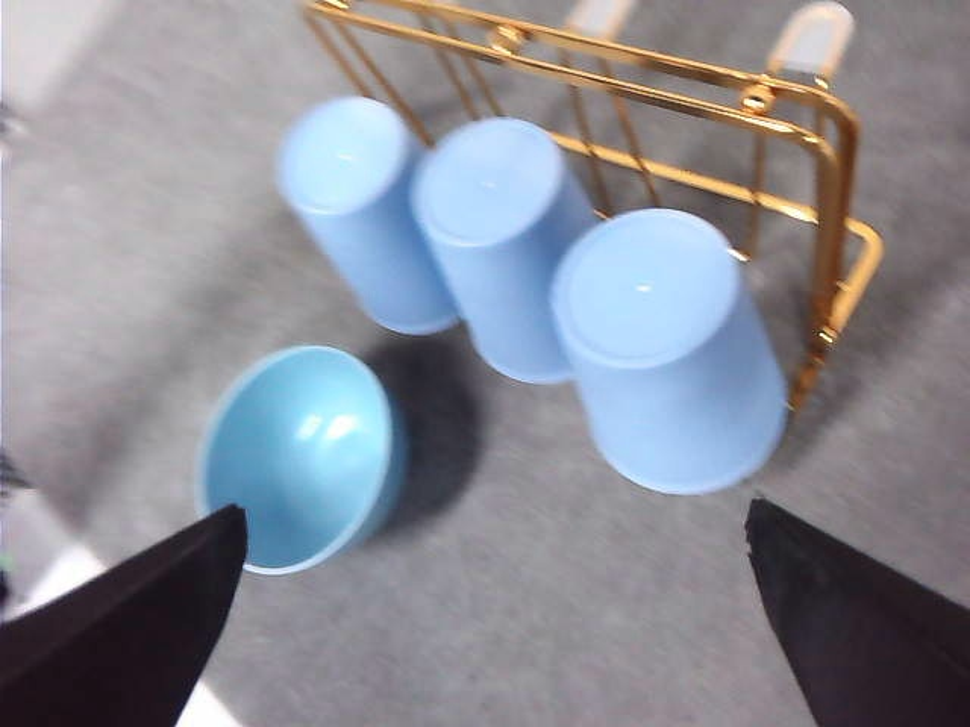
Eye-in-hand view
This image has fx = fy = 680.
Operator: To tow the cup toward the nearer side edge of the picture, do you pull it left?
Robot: no
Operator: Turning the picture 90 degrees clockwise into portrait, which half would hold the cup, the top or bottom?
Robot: bottom
